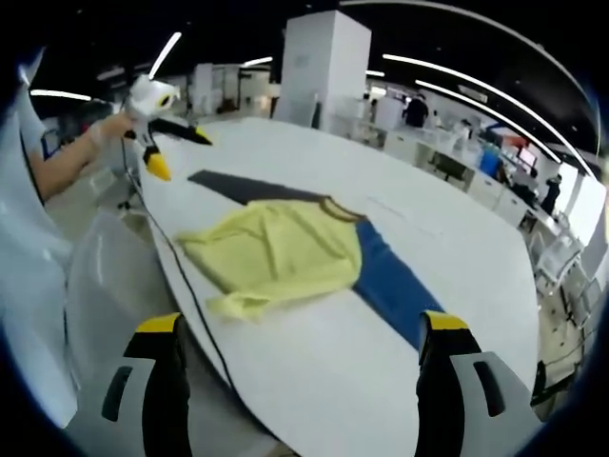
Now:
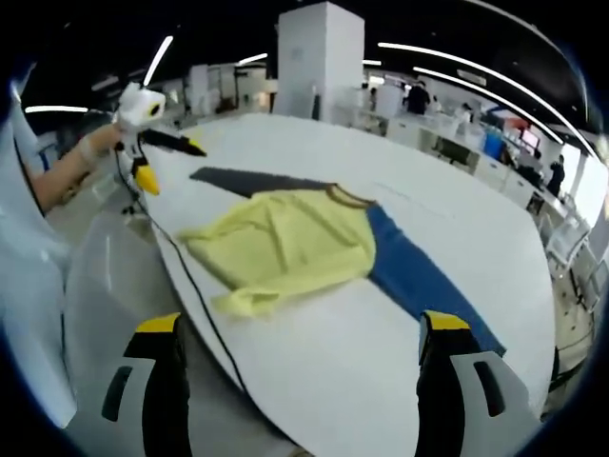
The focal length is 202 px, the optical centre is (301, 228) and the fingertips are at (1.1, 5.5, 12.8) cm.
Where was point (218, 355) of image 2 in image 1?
[209, 354]
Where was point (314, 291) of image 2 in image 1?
[302, 299]
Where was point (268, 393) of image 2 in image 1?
[255, 392]
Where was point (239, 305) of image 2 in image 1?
[231, 307]
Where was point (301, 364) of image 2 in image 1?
[286, 366]
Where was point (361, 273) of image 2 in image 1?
[346, 285]
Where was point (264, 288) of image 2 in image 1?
[254, 293]
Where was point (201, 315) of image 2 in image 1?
[195, 316]
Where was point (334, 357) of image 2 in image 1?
[318, 362]
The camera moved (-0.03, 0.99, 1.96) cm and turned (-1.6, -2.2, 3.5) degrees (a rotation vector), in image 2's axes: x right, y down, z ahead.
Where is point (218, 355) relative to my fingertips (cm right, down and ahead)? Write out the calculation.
Same point in image 1: (209, 354)
Lens distortion: too large to triangulate
Estimated depth ≈ 20.8 cm
Right of the camera ≈ -10.8 cm
Down from the camera ≈ 16.5 cm
Offset = (right, down, depth) - fingertips = (-10.8, 16.5, 20.8) - (1.1, 5.5, 12.8) = (-11.9, 11.0, 8.0) cm
Between the fingers? no
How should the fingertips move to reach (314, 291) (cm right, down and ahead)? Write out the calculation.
Same point in image 1: (302, 299)
Lens distortion: small
Without the rotation = (302, 299) rotated by (1.6, 2.2, -3.5) degrees = (314, 292)
Disparity in y = 292 - 291 = 1 px, too small to triangulate
Estimated depth ≈ 29.3 cm
Right of the camera ≈ 2.0 cm
Down from the camera ≈ 9.5 cm
Offset = (right, down, depth) - fingertips = (2.0, 9.5, 29.3) - (1.1, 5.5, 12.8) = (0.9, 4.0, 16.5) cm
Between the fingers? no
